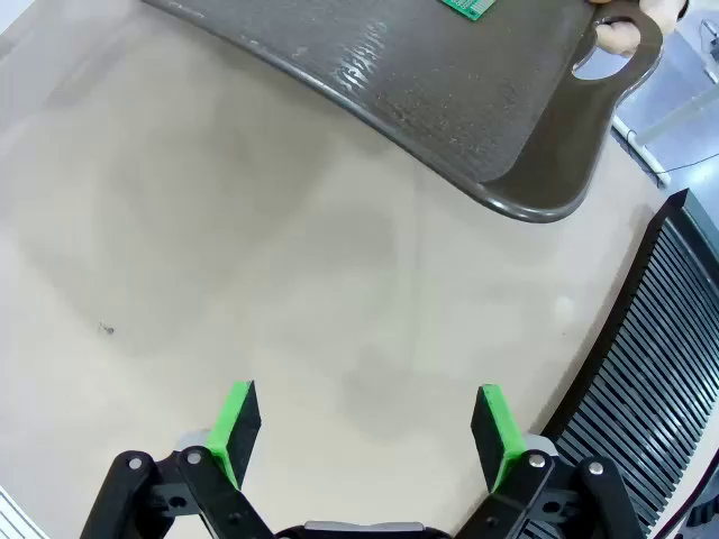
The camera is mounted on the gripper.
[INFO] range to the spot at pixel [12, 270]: 9 inches
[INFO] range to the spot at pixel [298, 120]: 11 inches
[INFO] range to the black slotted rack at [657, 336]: 11 inches
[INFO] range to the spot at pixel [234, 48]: 11 inches
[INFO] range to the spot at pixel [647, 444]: 10 inches
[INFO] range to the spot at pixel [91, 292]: 9 inches
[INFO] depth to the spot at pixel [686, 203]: 11 inches
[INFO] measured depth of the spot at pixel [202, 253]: 10 inches
